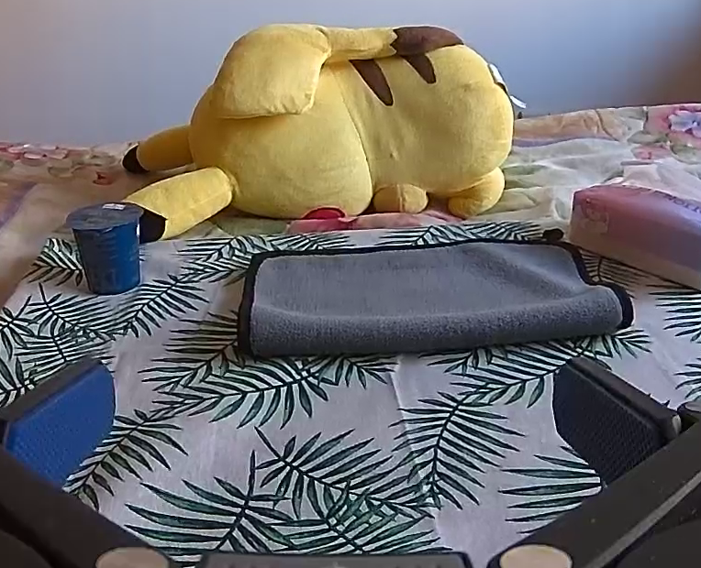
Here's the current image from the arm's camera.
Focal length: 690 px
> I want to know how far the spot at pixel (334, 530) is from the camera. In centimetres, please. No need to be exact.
31
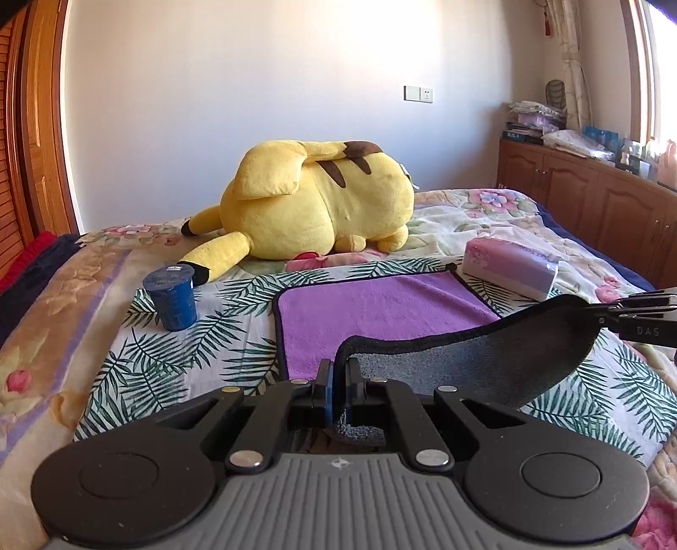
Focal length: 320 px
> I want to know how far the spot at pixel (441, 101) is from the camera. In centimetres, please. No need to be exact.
135
